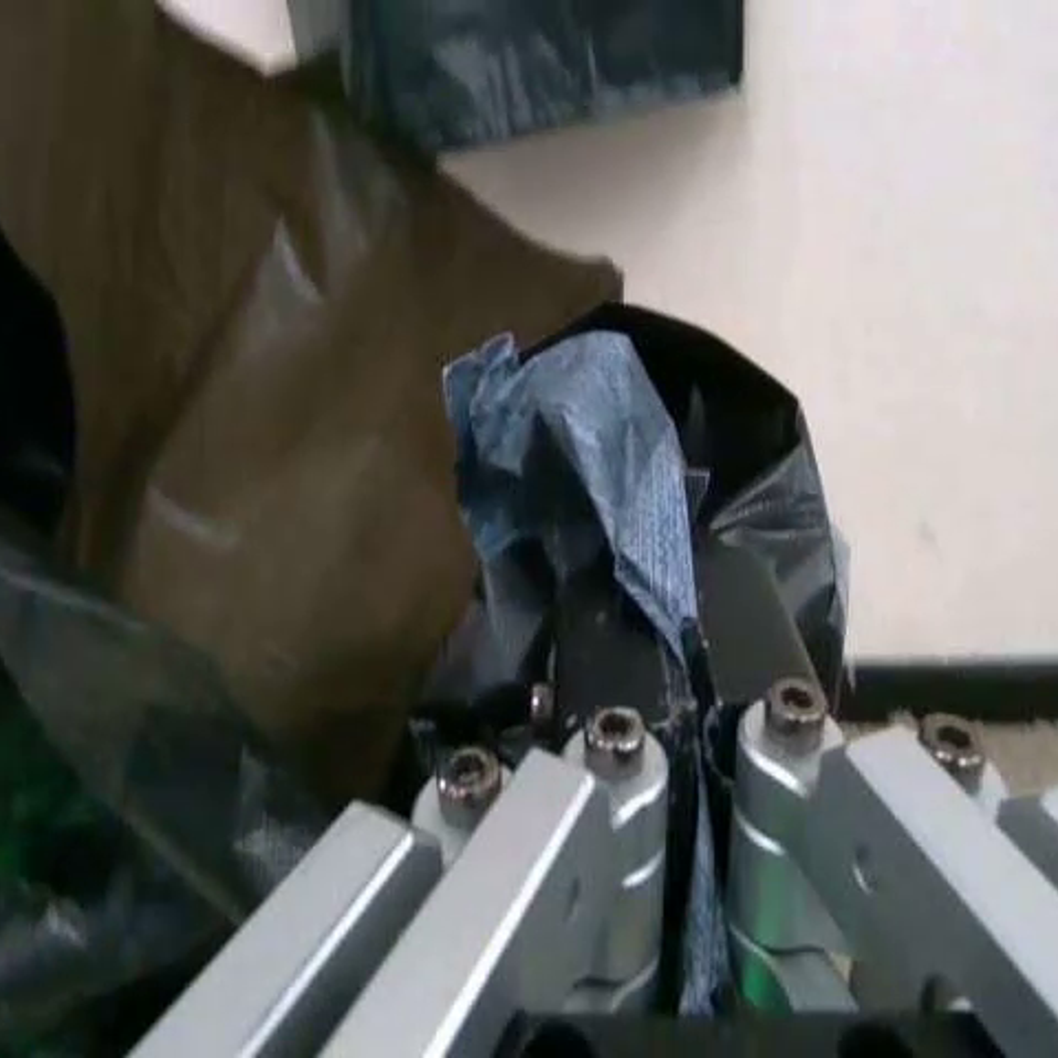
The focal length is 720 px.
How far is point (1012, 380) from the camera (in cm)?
47.0
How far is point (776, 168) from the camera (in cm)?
44.5
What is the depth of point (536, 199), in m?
0.48
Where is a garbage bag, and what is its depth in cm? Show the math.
Pixel: (441, 71)
Edge pixels: (344, 74), (739, 74)
Apparent span = 739 - 344 = 395 px
Physical span: about 21.8 cm
Distance = focal length * physical span / apparent span = 720 * 21.8 / 395 = 39.7 cm
